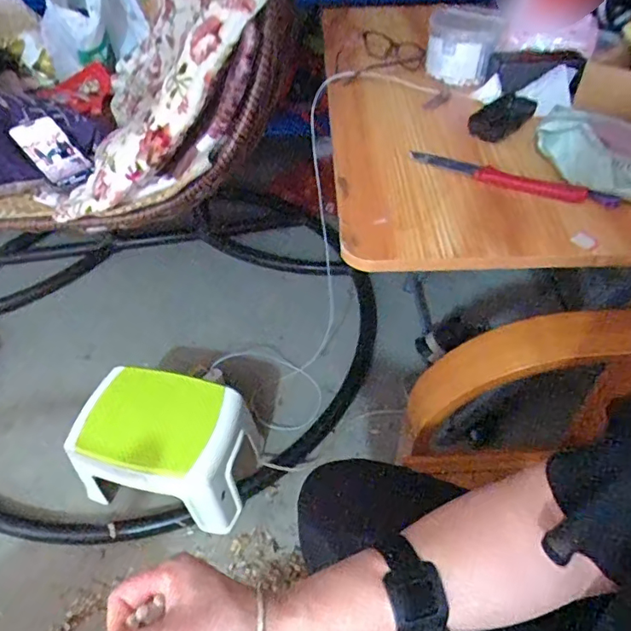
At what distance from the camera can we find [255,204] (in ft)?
5.42

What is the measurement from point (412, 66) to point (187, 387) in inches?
27.15

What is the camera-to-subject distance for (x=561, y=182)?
0.57 m

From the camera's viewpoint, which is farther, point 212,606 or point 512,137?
point 512,137

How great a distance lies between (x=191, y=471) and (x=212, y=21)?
2.268 ft

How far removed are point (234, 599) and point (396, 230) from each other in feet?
1.23

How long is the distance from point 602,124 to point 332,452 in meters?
0.78

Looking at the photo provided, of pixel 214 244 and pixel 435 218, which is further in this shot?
pixel 214 244

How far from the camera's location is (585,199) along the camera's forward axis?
21.85 inches

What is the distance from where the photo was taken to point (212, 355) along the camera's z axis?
132.1 centimetres

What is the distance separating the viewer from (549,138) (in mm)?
575

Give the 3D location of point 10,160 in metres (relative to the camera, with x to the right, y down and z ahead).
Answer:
(-0.491, -0.249, 0.810)

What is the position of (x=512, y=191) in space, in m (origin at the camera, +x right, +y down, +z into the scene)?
(0.227, -0.143, 0.581)

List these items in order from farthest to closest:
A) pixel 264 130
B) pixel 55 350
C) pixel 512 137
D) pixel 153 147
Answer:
pixel 264 130, pixel 55 350, pixel 153 147, pixel 512 137

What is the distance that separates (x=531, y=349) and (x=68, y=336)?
111.6 centimetres

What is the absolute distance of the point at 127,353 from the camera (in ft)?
4.25

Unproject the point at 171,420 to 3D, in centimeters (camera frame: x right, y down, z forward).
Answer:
(-26.2, 19.2, 91.8)

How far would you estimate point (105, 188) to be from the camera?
765 millimetres

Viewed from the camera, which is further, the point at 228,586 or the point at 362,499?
the point at 362,499

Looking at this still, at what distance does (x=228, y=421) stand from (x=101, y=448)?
0.725ft

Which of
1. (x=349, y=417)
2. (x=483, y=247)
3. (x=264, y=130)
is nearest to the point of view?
(x=483, y=247)

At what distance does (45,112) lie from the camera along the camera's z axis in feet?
2.87

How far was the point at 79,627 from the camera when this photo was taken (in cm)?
85.6
